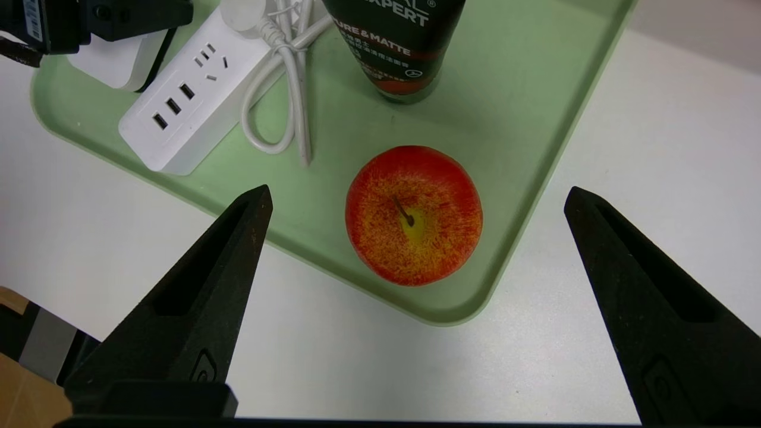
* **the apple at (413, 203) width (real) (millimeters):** 71
